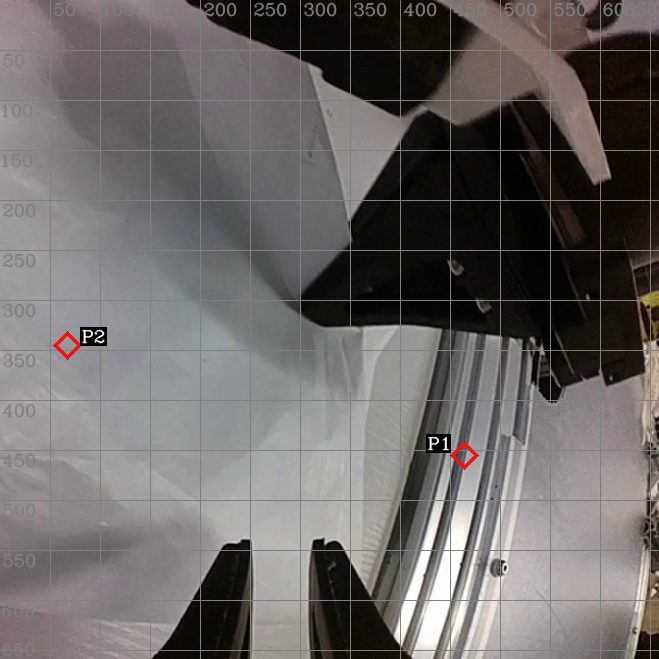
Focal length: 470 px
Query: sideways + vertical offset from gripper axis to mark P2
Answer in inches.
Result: 2.9 in to the left, 0.7 in up
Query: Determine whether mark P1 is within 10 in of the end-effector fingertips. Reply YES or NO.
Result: YES
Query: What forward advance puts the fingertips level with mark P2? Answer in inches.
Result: 2.6 in
